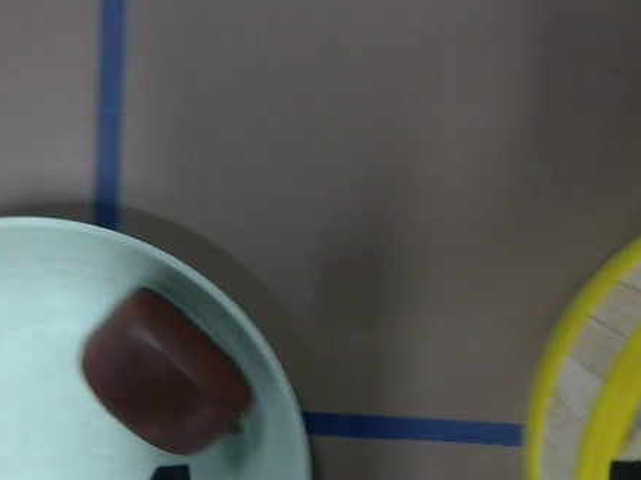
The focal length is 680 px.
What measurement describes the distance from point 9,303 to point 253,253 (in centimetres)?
9.9

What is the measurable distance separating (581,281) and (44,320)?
0.728 feet

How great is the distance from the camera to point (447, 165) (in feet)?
0.911

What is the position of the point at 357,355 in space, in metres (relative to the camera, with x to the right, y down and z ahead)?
(0.016, 0.049, 0.286)

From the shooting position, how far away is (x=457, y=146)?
27.7 centimetres

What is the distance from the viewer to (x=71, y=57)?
0.880ft

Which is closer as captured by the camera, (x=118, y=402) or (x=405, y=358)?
(x=118, y=402)

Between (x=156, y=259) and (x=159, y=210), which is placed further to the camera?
(x=159, y=210)

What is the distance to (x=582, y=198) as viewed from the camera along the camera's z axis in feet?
0.921

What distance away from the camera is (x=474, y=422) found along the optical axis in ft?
0.952

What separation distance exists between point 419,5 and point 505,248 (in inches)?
4.15

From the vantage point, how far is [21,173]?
0.897 feet

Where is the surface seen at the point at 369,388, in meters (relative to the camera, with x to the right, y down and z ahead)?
(0.021, 0.063, 0.288)

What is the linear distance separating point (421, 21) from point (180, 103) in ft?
0.334

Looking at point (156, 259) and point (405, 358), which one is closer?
point (156, 259)

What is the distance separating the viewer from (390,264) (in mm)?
282

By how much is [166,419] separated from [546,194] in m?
0.174

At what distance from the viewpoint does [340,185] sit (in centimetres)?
27.7

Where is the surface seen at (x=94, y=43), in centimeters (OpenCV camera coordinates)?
(-8.8, -7.7, 26.8)

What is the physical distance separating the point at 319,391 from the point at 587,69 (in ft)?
0.569

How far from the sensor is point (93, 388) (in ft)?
0.813
